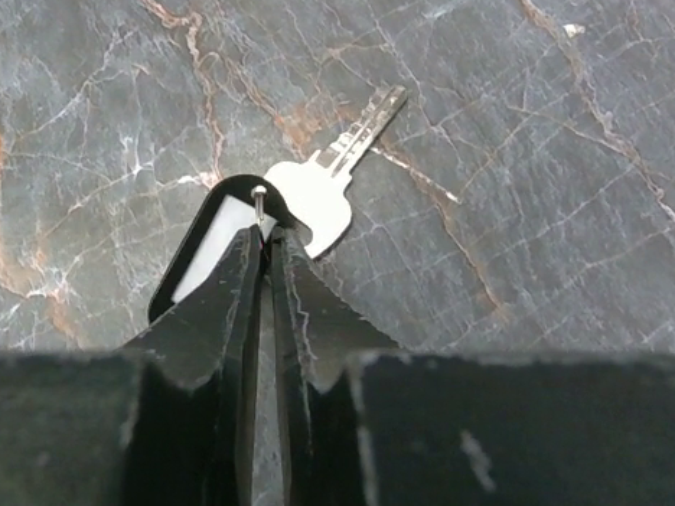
sideways alignment to the key located at (x=312, y=182) (cm; count right as positive) = 1.2
